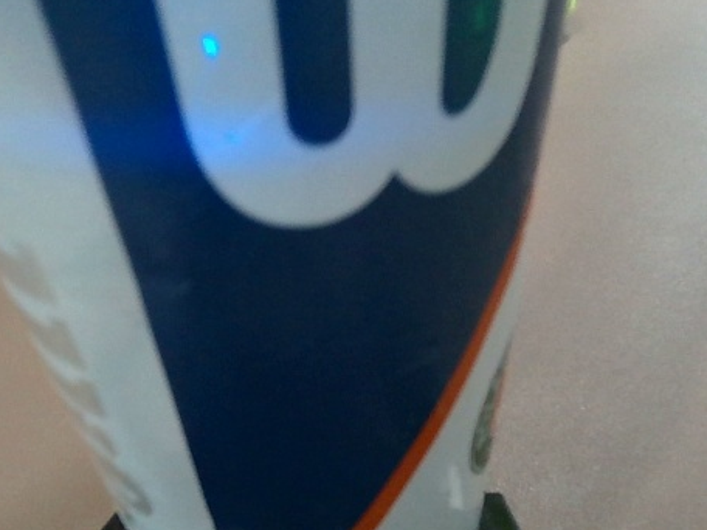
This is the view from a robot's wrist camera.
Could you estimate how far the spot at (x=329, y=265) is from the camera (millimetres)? Its depth is about 66 mm.
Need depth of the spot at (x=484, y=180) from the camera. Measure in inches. Roughly 2.8 in.
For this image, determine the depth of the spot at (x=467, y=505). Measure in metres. 0.107 m or so.
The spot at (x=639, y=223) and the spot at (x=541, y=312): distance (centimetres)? They're about 9.7 cm apart.
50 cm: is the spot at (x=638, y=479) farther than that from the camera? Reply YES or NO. NO
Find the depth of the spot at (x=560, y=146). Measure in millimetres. Somewhere near 403 mm.
